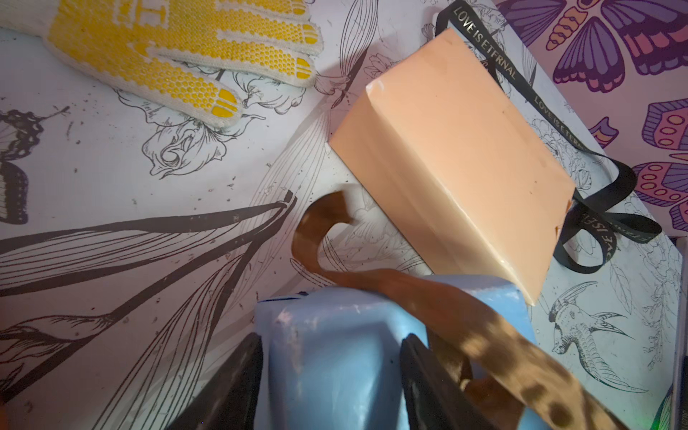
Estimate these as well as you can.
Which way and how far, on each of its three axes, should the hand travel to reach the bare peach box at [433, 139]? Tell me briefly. Travel 66 millimetres right, 56 millimetres up and 96 millimetres forward.
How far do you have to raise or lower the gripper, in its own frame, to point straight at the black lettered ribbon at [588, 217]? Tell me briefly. The gripper should go 49 millimetres down.
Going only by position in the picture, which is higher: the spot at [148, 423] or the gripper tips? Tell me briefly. In the picture, the gripper tips appear higher than the spot at [148, 423].
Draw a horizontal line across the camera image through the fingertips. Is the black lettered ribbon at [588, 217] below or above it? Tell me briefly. In the camera image, the black lettered ribbon at [588, 217] is above the fingertips.
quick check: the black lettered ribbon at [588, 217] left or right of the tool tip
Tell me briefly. Right, that's it.
